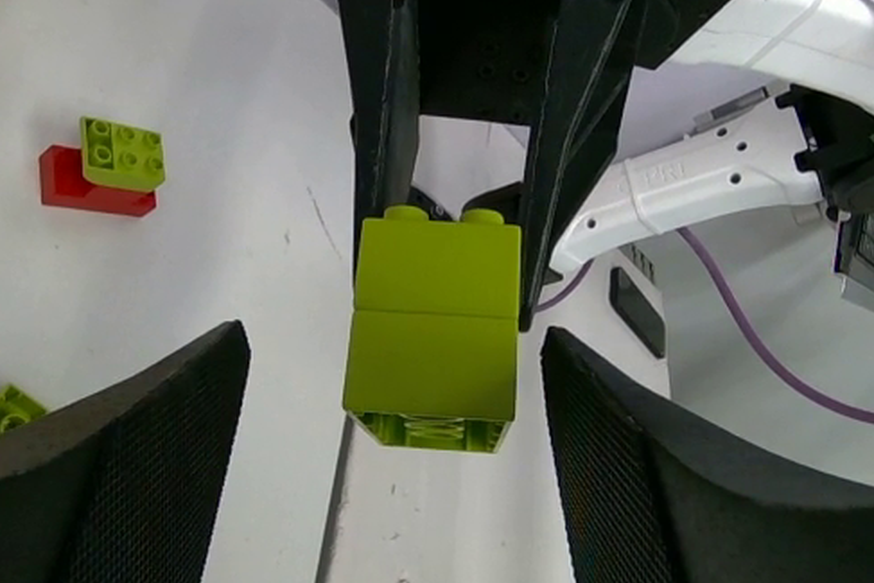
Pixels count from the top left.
the lego @ column 13, row 409 z-depth - 13.8 inches
the lime green brick @ column 121, row 155 est. width - 1.8 inches
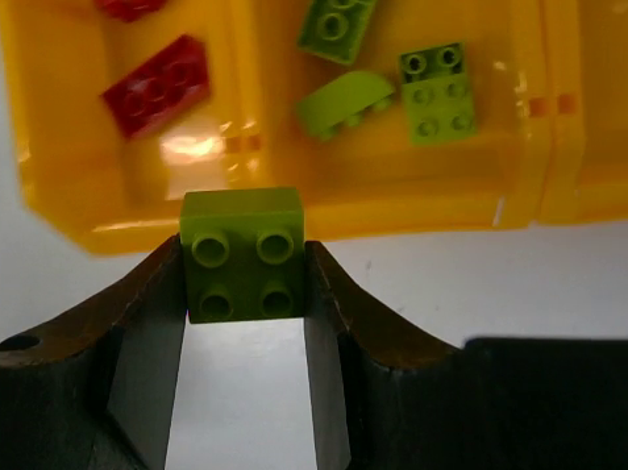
the lime green brick @ column 241, row 235 z-depth - 5.2 inches
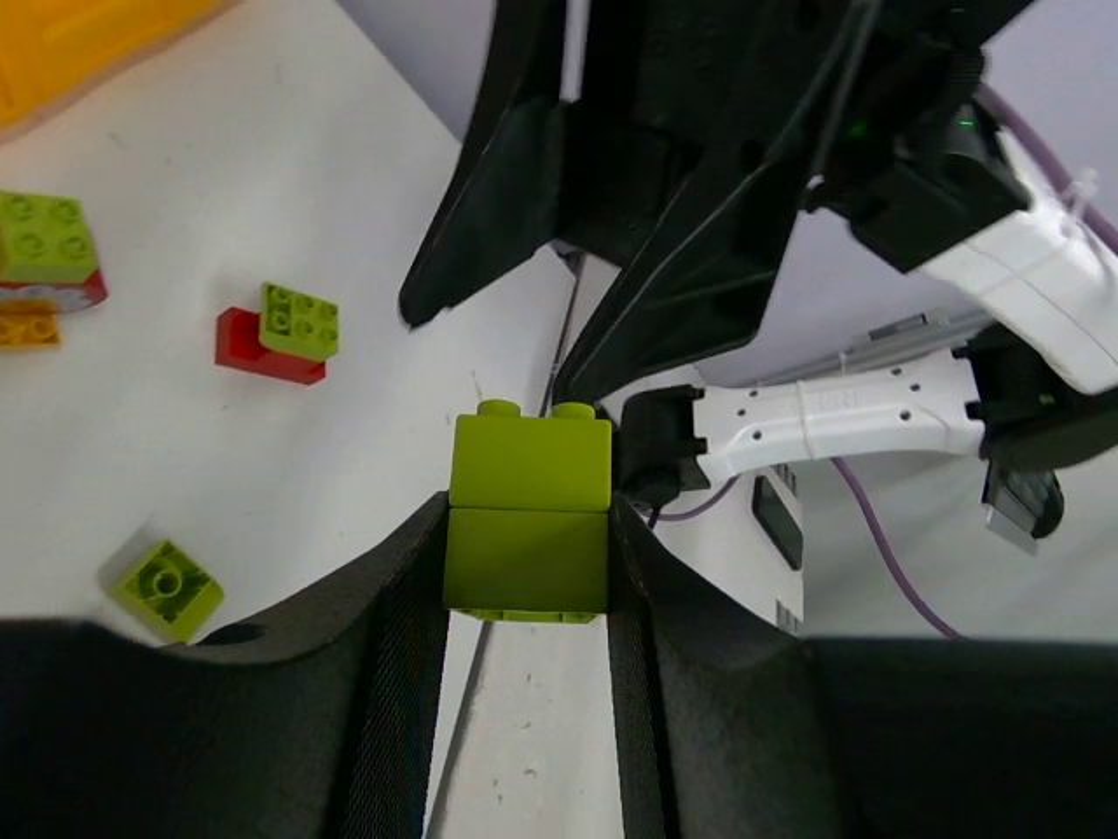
the small red plastic brick @ column 241, row 350 z-depth - 15.8 inches
